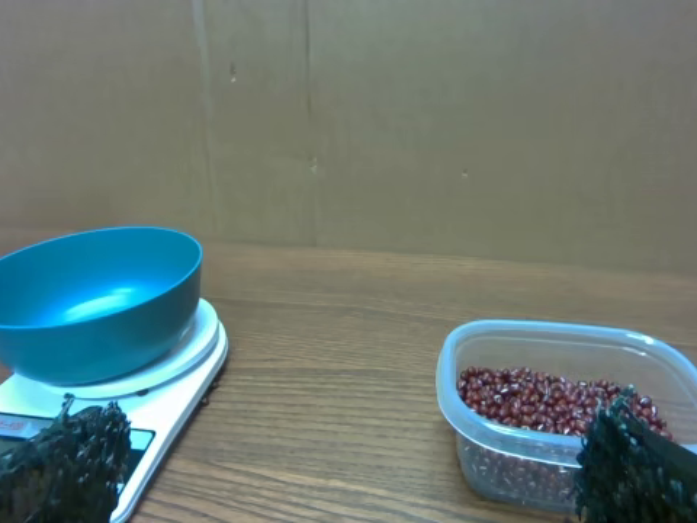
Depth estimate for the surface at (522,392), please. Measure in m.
0.314 metres.
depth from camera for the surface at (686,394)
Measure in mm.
284 millimetres.
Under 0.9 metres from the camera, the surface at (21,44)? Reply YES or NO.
YES.
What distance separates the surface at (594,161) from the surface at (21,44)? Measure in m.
0.744 metres.
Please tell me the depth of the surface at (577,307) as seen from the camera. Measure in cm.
49.8 centimetres.
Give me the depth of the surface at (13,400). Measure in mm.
348 millimetres.
